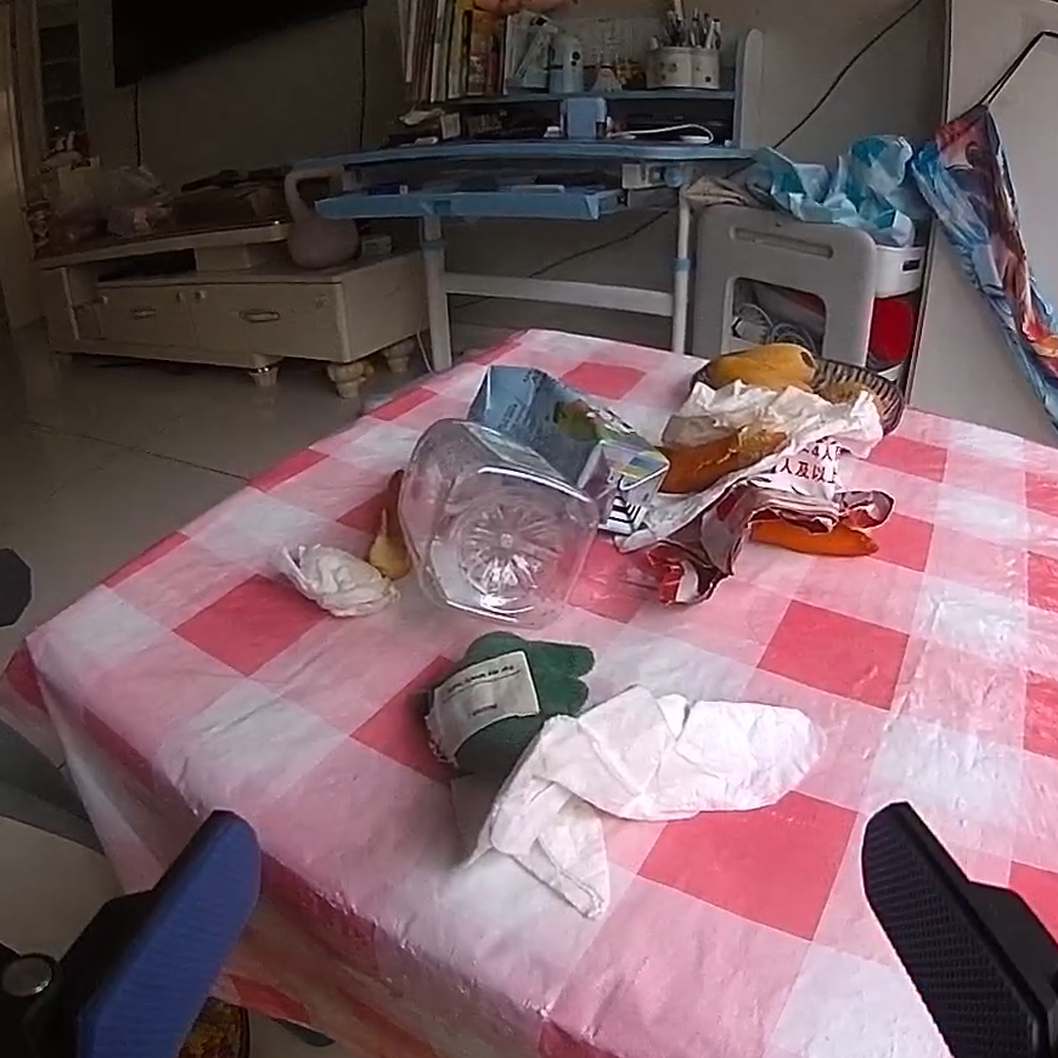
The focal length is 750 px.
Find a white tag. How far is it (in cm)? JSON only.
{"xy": [494, 691], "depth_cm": 24.4}
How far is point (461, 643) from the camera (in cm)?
30.6
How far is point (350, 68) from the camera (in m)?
1.551
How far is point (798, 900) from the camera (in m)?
0.203
